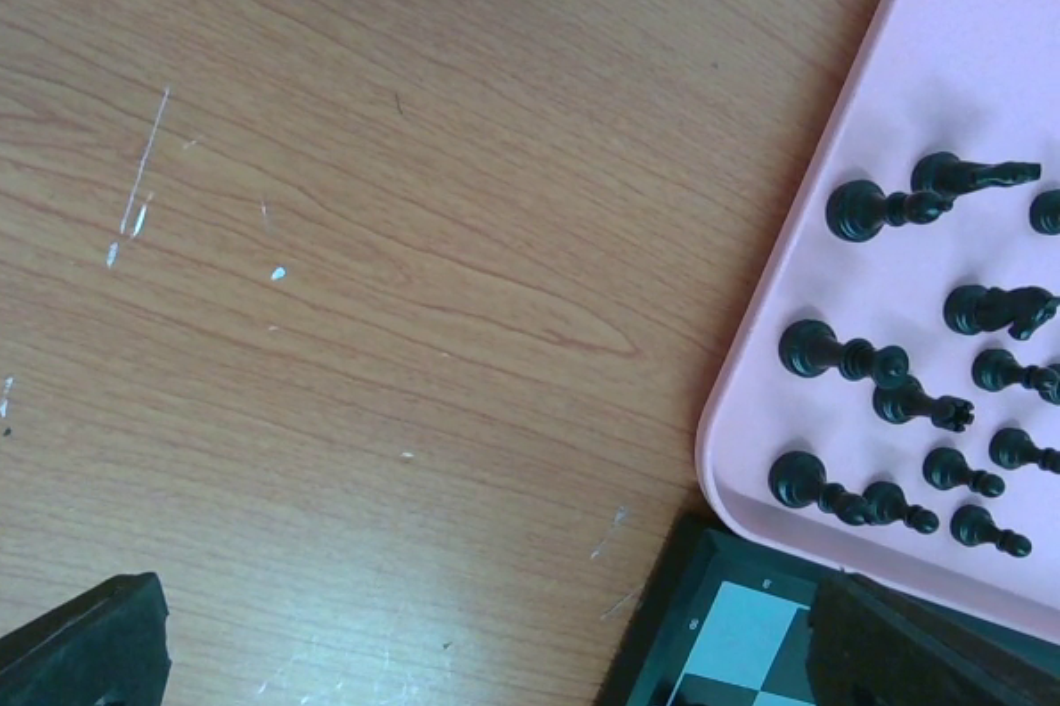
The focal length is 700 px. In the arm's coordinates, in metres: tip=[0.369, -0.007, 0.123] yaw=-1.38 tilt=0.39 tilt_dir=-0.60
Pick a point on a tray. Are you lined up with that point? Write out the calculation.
Tray: pixel (955, 73)
Spot straight below the gripper: (381, 430)
Gap right in the image ~ 0.184 m
Gap up in the image ~ 0.106 m
Image right, in the arm's axes = (cos(yaw), sin(yaw)) = (cos(-1.38), sin(-1.38)) = (0.190, -0.982)
Image up, in the arm's axes = (-sin(yaw), cos(yaw)) = (0.982, 0.190)
Move = gap right * image right + gap up * image up = 0.184 * (0.190, -0.982) + 0.106 * (0.982, 0.190) = (0.139, -0.161) m
Target = tip + move = (0.369, -0.007) + (0.139, -0.161) = (0.508, -0.168) m
Distance to move = sqrt(0.139**2 + (-0.161)**2) = 0.213 m
Lined up (within 0.02 m)? 0.213 >= 0.02, so no
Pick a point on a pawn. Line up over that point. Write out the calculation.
Pawn: pixel (975, 528)
Spot straight below the gripper: (381, 430)
Gap right in the image ~ 0.211 m
Gap up in the image ~ -0.049 m
Image right, in the arm's axes = (cos(yaw), sin(yaw)) = (cos(-1.38), sin(-1.38)) = (0.190, -0.982)
Image up, in the arm's axes = (-sin(yaw), cos(yaw)) = (0.982, 0.190)
Move = gap right * image right + gap up * image up = 0.211 * (0.190, -0.982) + (-0.049) * (0.982, 0.190) = (-0.008, -0.217) m
Target = tip + move = (0.369, -0.007) + (-0.008, -0.217) = (0.361, -0.224) m
Distance to move = sqrt((-0.008)**2 + (-0.217)**2) = 0.217 m
Lined up already (within 0.02 m)? 0.217 >= 0.02, so no
